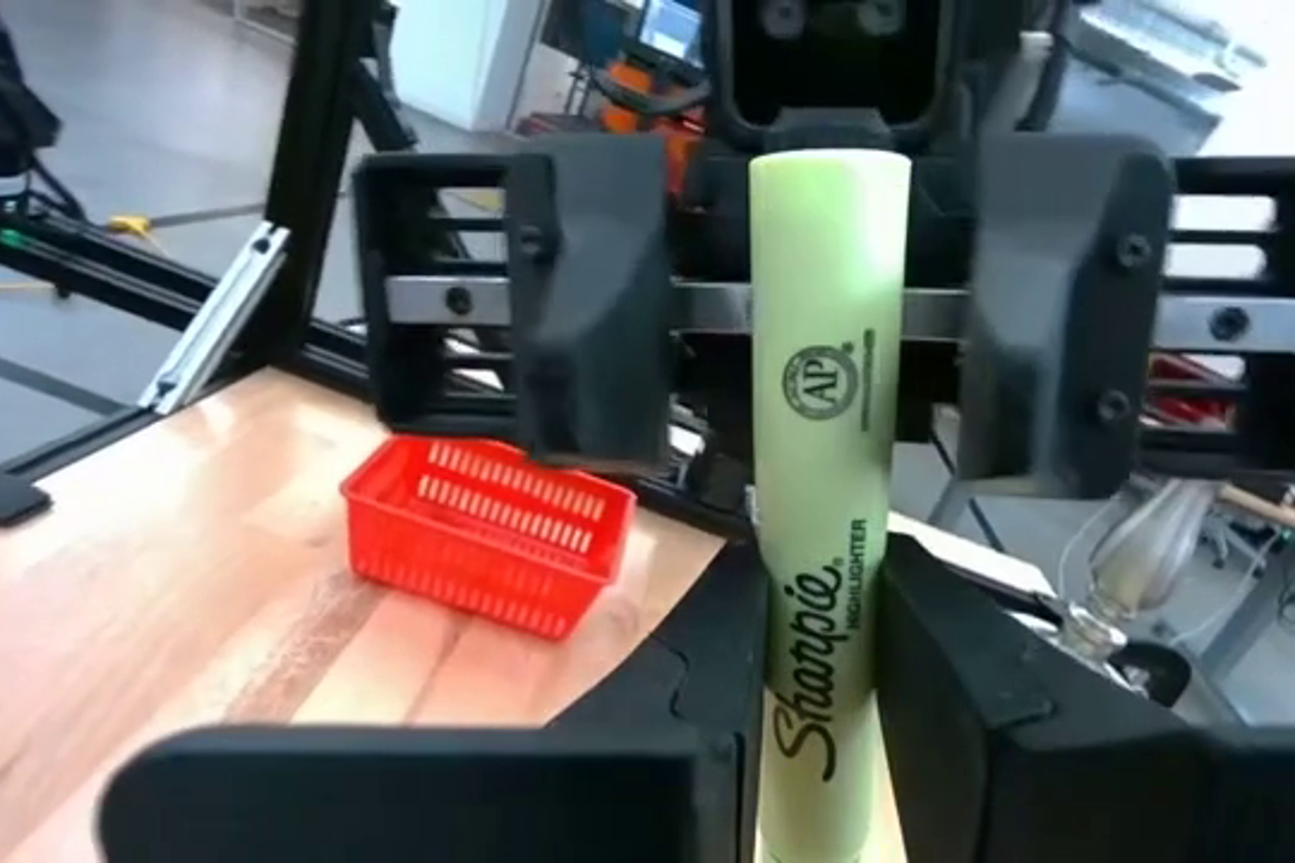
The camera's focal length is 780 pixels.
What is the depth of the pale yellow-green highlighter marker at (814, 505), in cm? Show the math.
True size ~ 1.6 cm
Opposite edges: (754, 505), (888, 505)
Apparent size = 888 - 754 = 134 px
Depth = focal length * true size / apparent size = 780 * 1.6 / 134 = 9.3 cm
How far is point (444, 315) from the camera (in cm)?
15.4
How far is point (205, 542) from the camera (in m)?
0.40
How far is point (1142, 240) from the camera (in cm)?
10.8
